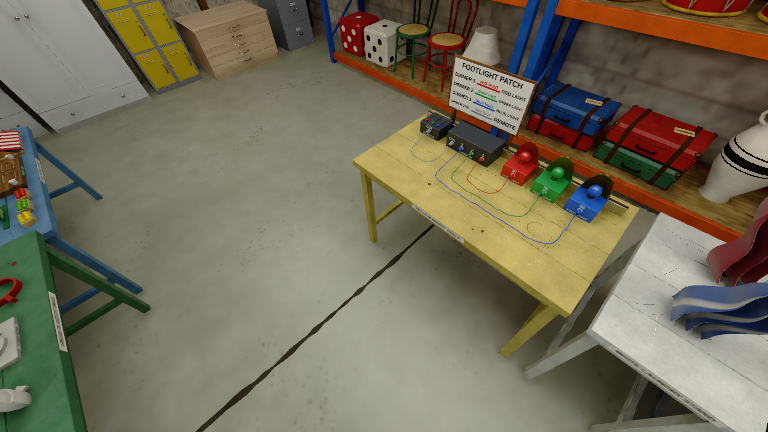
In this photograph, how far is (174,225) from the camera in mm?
2377

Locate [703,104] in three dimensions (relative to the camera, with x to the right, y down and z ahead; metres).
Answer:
(2.406, -0.840, 2.164)

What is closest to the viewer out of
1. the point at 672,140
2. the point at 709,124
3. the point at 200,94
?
the point at 672,140

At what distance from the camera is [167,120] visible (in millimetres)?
3393

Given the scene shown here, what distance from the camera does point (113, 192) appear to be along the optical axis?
265.7 cm

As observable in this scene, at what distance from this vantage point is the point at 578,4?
6.072 feet

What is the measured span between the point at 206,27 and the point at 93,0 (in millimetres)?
1009

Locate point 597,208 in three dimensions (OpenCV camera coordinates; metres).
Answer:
(0.891, -0.031, 1.199)

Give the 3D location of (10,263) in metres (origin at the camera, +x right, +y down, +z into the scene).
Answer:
(-1.581, 0.201, 1.216)

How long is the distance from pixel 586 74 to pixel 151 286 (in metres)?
3.940

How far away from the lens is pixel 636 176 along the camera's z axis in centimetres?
228.3

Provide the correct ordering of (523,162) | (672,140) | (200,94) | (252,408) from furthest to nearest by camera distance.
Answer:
(200,94) > (672,140) > (252,408) > (523,162)

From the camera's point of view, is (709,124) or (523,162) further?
(709,124)

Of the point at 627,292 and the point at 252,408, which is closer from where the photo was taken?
the point at 627,292

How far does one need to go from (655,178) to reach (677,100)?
0.670 m

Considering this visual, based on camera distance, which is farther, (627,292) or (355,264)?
(355,264)

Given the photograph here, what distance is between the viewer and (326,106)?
343.9 cm

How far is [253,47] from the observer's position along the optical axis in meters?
4.023

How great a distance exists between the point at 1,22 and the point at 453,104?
13.609ft

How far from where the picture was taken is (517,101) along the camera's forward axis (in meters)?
1.336

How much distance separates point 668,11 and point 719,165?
1.097m

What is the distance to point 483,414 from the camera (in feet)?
4.887

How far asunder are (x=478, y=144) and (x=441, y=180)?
0.264 m
